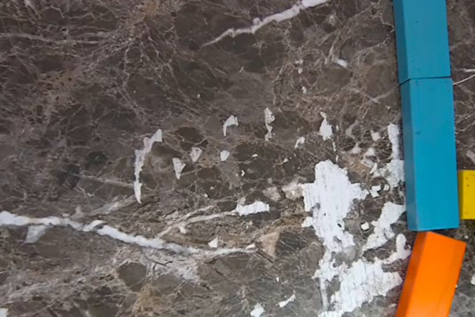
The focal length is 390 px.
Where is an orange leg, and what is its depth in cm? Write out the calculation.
Pixel: (426, 308)
Endpoints: (399, 301), (449, 314)
Size in pixels = sqrt((449 - 399)**2 + (314 - 301)**2) = 52 px
True size ~ 3.4 cm
Distance from the camera = focal length * true size / size in pixels = 390 * 3.4 / 52 = 25.5 cm
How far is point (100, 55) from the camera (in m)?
0.230
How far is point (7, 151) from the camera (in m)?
0.223
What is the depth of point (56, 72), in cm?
22.7
